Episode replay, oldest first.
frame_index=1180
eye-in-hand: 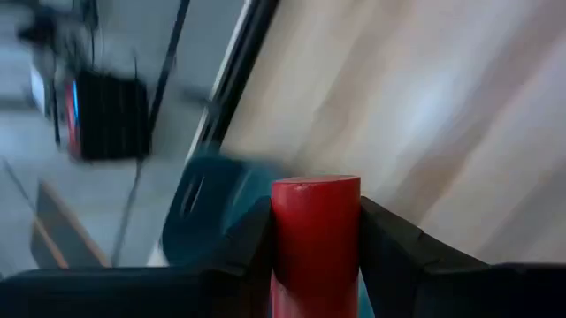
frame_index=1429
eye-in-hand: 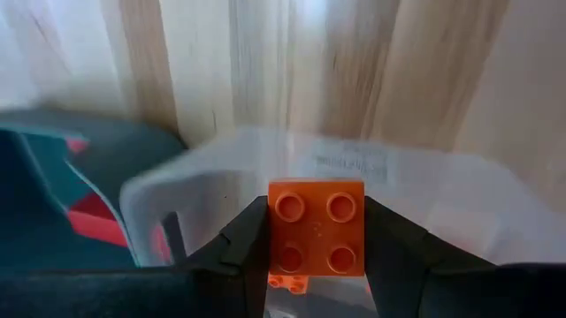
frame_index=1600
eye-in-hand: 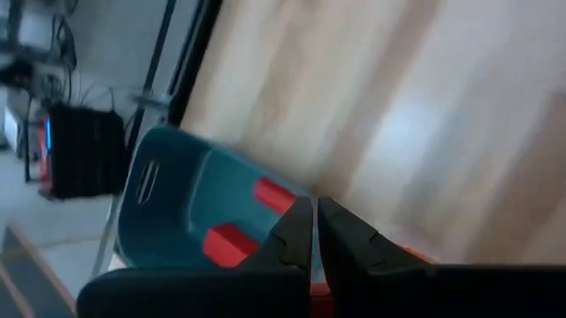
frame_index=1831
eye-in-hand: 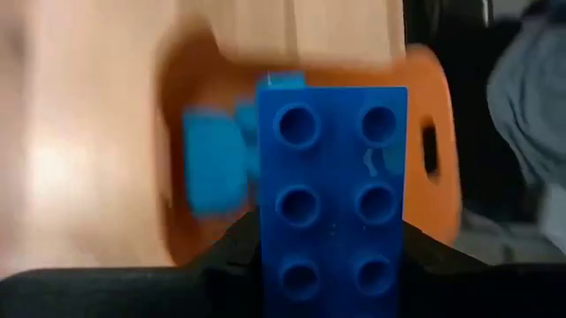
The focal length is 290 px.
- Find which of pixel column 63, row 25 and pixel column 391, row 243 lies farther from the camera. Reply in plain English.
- Comparing pixel column 63, row 25 with pixel column 391, row 243, the object at greater depth is pixel column 63, row 25.
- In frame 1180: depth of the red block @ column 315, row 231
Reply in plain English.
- The camera sees the red block @ column 315, row 231 at a depth of 8.7 centimetres.
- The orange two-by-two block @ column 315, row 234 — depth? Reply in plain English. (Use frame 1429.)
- The camera is separated from the orange two-by-two block @ column 315, row 234 by 9.1 centimetres.
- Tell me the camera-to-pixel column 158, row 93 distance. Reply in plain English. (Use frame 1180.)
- The z-distance from the camera to pixel column 158, row 93 is 172.4 centimetres.
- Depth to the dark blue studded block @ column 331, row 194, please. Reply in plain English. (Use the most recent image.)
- The dark blue studded block @ column 331, row 194 lies at roughly 6.0 centimetres from the camera.
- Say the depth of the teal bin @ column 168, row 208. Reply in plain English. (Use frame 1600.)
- The distance from the camera to the teal bin @ column 168, row 208 is 33.9 centimetres.
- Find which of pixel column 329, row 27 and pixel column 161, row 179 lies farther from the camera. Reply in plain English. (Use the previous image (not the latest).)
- Given pixel column 329, row 27 and pixel column 161, row 179, the farther one from the lens is pixel column 161, row 179.
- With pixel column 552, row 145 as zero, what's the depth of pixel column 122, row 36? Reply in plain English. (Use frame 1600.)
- With pixel column 552, row 145 set to zero depth, pixel column 122, row 36 sits at 162.9 centimetres.
